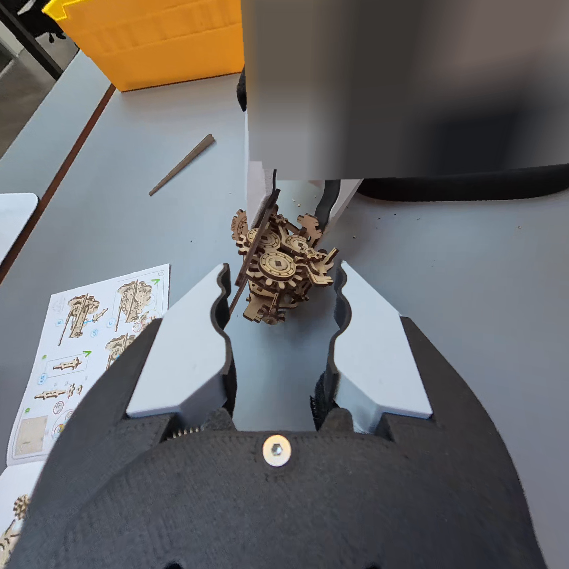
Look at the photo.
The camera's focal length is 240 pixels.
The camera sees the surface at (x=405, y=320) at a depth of 8.9 cm.
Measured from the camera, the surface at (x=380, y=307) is 9.6 cm away.
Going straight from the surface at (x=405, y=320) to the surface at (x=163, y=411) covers 8.4 cm.
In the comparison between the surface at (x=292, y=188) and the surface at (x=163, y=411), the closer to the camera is the surface at (x=163, y=411).
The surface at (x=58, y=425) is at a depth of 19.7 cm.
